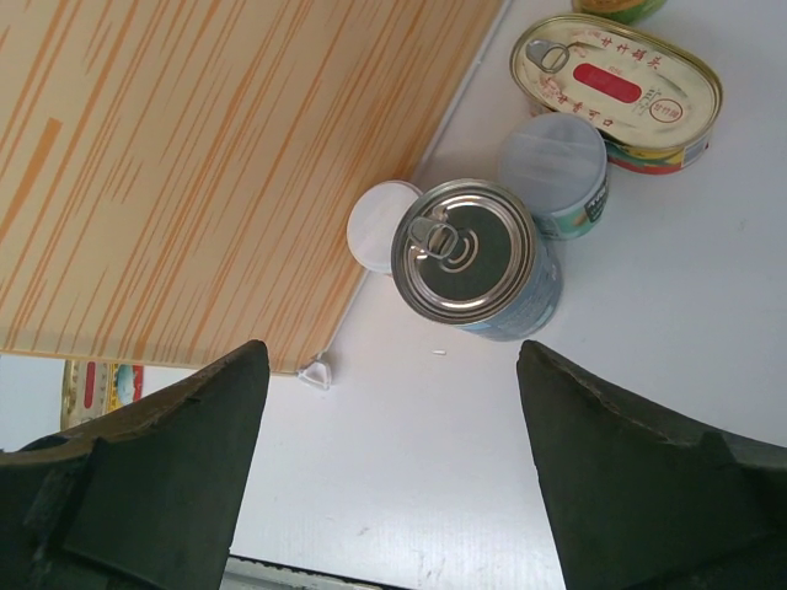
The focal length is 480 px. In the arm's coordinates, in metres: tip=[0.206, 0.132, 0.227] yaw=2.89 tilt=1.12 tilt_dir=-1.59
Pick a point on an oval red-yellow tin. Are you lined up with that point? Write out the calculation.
Oval red-yellow tin: pixel (615, 89)
Spot straight below the gripper: (523, 366)
Error right in the image ≈ 0.075 m
Error up in the image ≈ 0.181 m
Image right, in the arm's axes = (cos(yaw), sin(yaw)) = (cos(2.89), sin(2.89)) = (-0.969, 0.249)
Image up, in the arm's axes = (-sin(yaw), cos(yaw)) = (-0.249, -0.969)
Move = error right * image right + error up * image up = 0.075 * (-0.969, 0.249) + 0.181 * (-0.249, -0.969) = (-0.118, -0.157) m
Goal = tip + move = (0.206, 0.132) + (-0.118, -0.157) = (0.088, -0.025) m
Length of the move = sqrt((-0.118)^2 + (-0.157)^2) = 0.196 m
Lined up (within 0.02 m)? 0.196 >= 0.02, so no
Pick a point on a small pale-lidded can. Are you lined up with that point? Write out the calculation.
Small pale-lidded can: pixel (556, 160)
Spot straight below the gripper: (523, 366)
Error right in the image ≈ 0.037 m
Error up in the image ≈ 0.124 m
Image right, in the arm's axes = (cos(yaw), sin(yaw)) = (cos(2.89), sin(2.89)) = (-0.969, 0.249)
Image up, in the arm's axes = (-sin(yaw), cos(yaw)) = (-0.249, -0.969)
Move = error right * image right + error up * image up = 0.037 * (-0.969, 0.249) + 0.124 * (-0.249, -0.969) = (-0.067, -0.111) m
Goal = tip + move = (0.206, 0.132) + (-0.067, -0.111) = (0.139, 0.021) m
Length of the move = sqrt((-0.067)^2 + (-0.111)^2) = 0.130 m
Lined up (within 0.02 m)? 0.130 >= 0.02, so no
